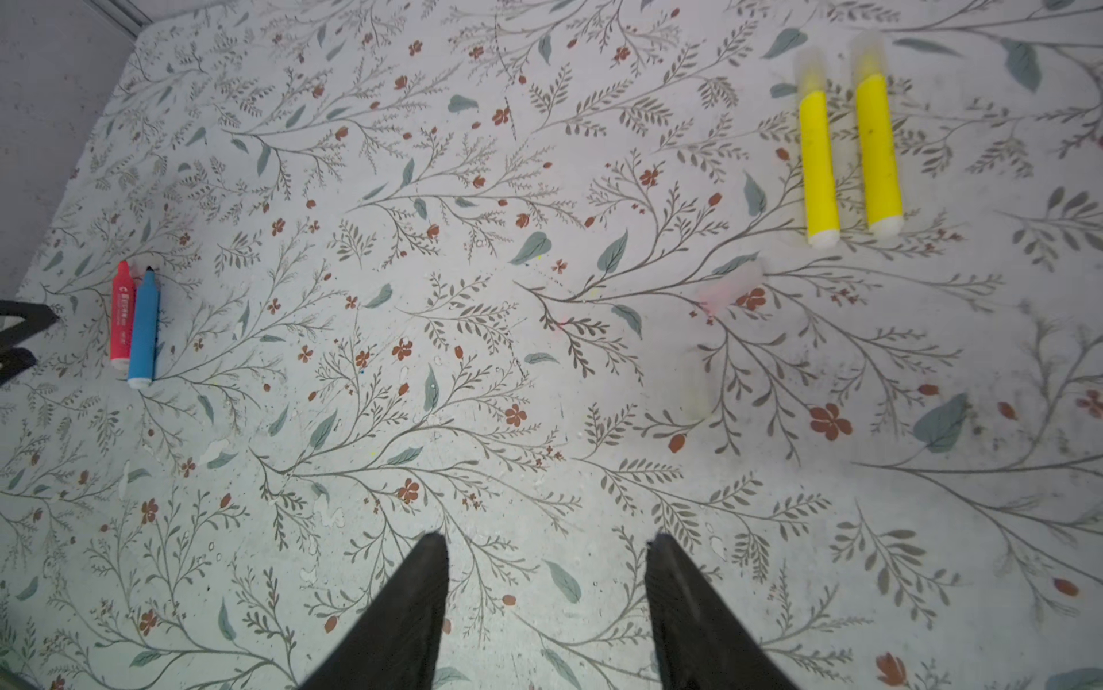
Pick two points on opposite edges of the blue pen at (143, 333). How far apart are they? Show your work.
Actual size ≈ 12.1 cm
Opposite edges: (139, 388), (150, 267)
Size in pixels = √((150 − 139)² + (388 − 267)²) = 121 px
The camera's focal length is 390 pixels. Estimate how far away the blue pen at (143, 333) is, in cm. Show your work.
Distance from the camera = focal length × actual size / size in pixels = 390 × 12.1 / 121 = 39.0 cm
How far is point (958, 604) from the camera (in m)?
0.175
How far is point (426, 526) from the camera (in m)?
0.252
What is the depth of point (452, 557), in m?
0.242
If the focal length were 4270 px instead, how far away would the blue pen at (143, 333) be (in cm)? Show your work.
Distance from the camera = focal length × actual size / size in pixels = 4270 × 12.1 / 121 = 427.0 cm
